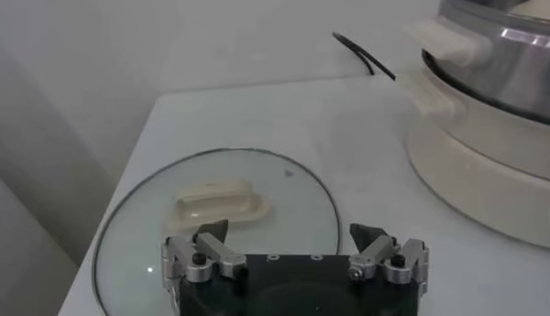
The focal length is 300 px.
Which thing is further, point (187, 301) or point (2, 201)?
point (2, 201)

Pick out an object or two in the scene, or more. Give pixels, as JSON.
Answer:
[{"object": "glass lid", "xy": [217, 211]}]

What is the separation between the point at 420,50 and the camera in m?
0.620

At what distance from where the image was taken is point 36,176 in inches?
27.49

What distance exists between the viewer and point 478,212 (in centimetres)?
34.0

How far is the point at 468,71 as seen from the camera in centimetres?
28.6

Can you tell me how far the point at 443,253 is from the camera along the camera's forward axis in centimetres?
32.6

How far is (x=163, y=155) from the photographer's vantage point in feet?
1.531

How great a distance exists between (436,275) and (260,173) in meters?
0.237

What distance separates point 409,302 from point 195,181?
0.326 metres

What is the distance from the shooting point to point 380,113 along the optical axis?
1.735ft

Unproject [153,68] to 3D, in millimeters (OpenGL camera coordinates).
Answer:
(-235, 173, -578)

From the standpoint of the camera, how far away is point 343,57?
61.0cm

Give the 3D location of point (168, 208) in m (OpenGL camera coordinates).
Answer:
(-0.133, -0.063, -0.376)

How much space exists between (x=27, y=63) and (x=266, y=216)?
53.5cm

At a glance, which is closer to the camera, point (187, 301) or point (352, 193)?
point (187, 301)

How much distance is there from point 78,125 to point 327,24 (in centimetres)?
55.2

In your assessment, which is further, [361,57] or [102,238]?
[361,57]
